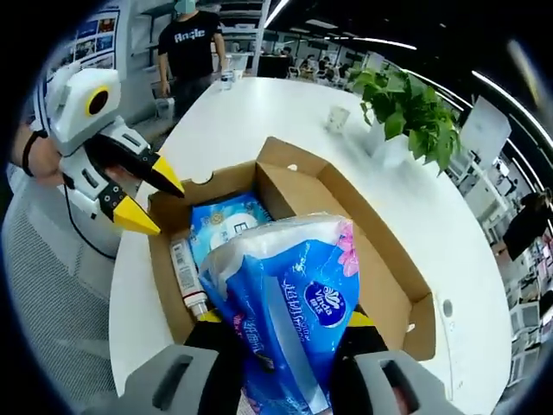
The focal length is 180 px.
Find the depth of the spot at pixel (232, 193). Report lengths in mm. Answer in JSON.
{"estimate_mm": 251}
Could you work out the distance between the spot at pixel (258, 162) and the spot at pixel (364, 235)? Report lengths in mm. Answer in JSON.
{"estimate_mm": 203}
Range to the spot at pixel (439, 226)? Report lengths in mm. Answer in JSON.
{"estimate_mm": 377}
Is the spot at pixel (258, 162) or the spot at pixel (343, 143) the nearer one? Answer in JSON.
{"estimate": "spot at pixel (258, 162)"}
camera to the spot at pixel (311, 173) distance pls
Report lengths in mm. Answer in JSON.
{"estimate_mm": 326}
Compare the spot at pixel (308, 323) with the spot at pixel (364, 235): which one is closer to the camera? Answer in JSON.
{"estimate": "spot at pixel (308, 323)"}
